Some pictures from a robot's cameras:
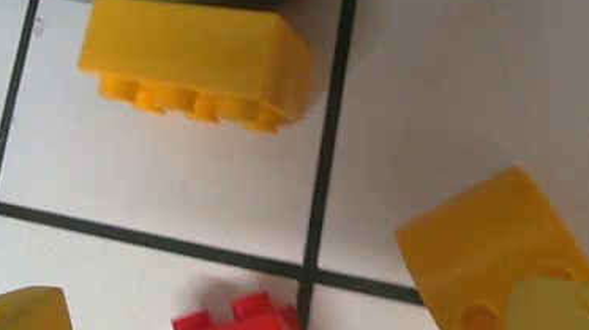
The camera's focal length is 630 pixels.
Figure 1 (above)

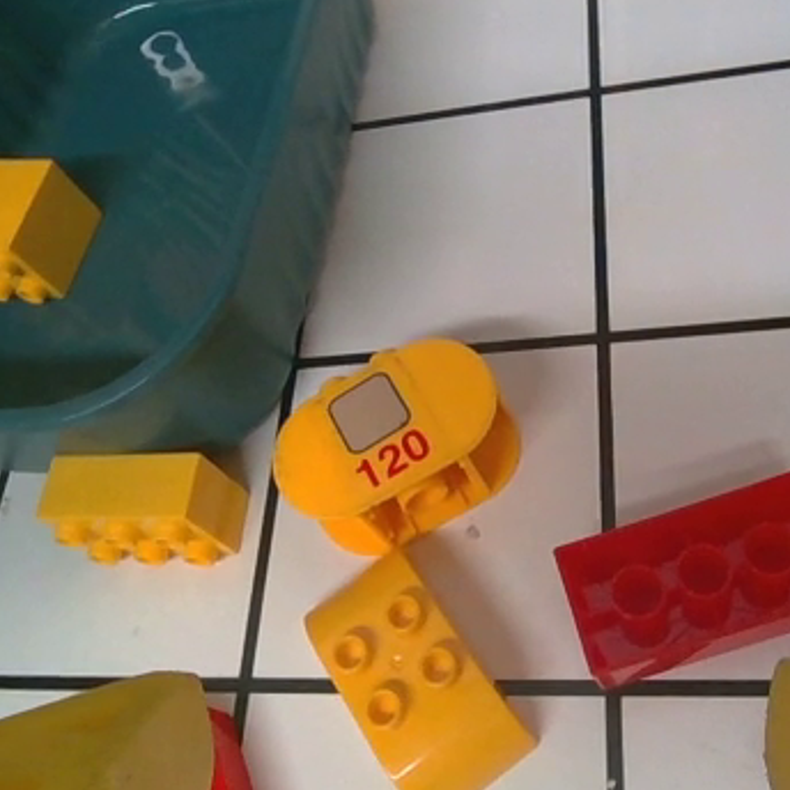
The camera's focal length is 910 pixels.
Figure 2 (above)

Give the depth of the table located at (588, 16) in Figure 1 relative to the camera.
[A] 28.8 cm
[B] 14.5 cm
[B]

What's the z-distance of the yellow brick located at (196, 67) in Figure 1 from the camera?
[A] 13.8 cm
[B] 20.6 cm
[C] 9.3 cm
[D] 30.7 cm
[A]

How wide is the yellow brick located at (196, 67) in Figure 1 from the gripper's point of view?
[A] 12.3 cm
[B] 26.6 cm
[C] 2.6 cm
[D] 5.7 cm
[C]

